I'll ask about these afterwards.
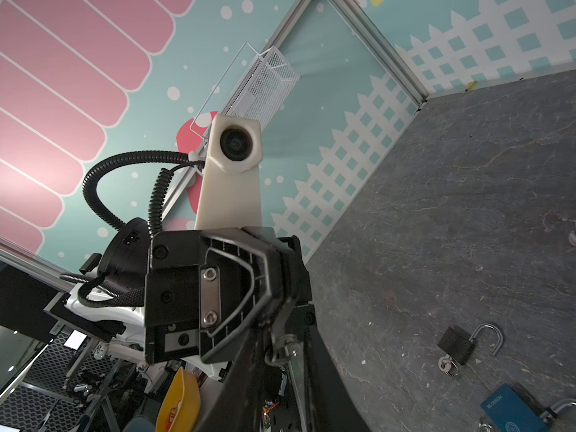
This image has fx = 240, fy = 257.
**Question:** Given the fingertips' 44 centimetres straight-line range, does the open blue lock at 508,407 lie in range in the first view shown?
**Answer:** yes

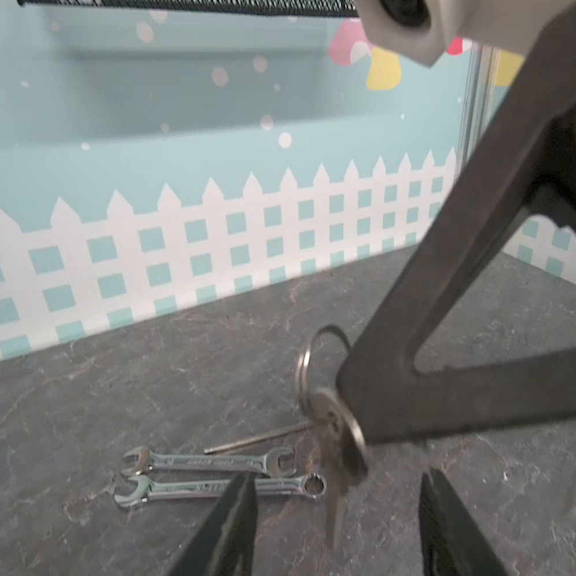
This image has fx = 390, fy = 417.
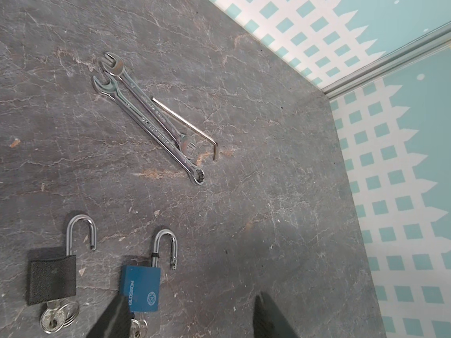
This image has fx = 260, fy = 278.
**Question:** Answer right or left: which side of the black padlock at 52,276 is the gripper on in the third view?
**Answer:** right

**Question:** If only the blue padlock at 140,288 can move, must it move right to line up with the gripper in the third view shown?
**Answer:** yes

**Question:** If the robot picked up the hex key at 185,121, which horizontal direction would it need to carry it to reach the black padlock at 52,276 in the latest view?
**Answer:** left

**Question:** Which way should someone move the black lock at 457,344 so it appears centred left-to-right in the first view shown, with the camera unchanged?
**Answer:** left

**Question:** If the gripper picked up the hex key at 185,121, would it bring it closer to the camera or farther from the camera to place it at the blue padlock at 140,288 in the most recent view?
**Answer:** closer

